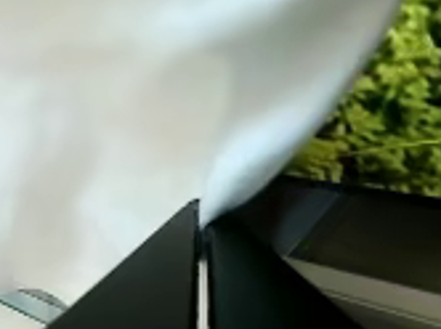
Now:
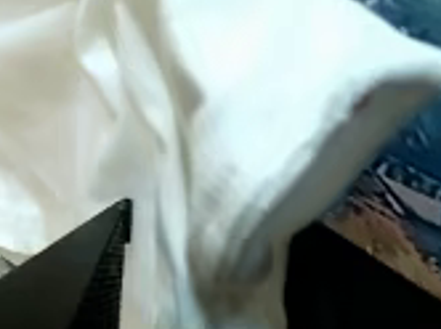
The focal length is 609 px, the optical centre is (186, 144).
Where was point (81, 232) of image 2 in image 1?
on the gripper
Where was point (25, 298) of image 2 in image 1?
on the gripper
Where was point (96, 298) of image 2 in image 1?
on the gripper
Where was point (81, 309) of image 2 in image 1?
on the gripper
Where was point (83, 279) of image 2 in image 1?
on the gripper
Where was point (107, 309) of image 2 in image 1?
on the gripper
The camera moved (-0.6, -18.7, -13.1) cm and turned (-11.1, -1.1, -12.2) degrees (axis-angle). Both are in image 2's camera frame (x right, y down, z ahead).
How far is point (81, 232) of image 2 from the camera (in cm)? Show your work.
Same point in image 1: it moves with the camera, so can't triangulate
Depth ≈ 14.1 cm
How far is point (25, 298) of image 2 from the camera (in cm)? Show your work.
Same point in image 1: it moves with the camera, so can't triangulate
Depth ≈ 11.0 cm
